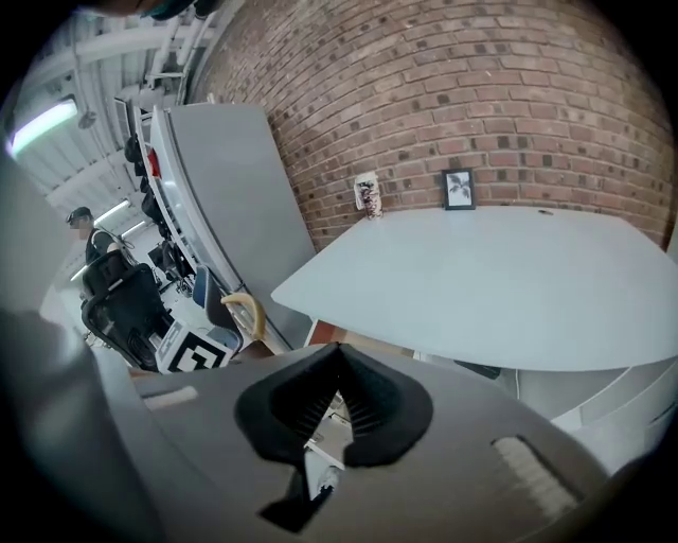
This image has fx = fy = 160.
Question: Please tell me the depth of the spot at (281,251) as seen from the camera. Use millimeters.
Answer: 813 millimeters

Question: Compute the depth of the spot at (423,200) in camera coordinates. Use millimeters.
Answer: 593 millimeters

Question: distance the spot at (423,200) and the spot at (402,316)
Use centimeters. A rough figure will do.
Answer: 57 centimeters

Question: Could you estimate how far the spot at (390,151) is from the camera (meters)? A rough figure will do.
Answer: 0.54 meters

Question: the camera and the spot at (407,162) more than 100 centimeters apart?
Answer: No

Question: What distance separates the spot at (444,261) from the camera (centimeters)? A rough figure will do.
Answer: 29 centimeters

